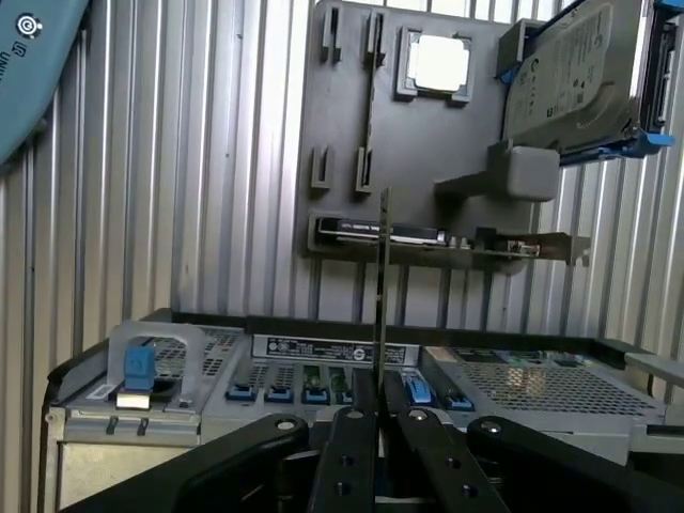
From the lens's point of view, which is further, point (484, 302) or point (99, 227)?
point (484, 302)

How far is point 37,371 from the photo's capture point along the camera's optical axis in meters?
0.354

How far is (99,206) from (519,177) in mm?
323

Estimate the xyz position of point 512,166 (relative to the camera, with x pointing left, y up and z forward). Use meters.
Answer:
(-0.095, 0.053, 0.233)

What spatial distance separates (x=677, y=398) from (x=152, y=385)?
0.472 metres

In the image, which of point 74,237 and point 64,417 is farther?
point 74,237

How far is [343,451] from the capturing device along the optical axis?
0.089 m

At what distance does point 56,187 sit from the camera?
1.131 feet

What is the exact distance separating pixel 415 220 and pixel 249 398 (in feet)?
0.698

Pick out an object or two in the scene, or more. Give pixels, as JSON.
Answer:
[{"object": "ram", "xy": [383, 288]}]

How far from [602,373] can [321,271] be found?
9.49 inches

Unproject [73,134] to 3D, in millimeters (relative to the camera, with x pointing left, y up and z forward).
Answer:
(221, 105, 343)

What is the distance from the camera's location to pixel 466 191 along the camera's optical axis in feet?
0.991

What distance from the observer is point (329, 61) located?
351mm

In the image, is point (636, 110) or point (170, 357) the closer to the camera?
point (636, 110)

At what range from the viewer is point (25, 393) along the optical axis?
0.355 meters

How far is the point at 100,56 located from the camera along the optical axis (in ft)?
1.117

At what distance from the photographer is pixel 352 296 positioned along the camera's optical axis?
37.6cm
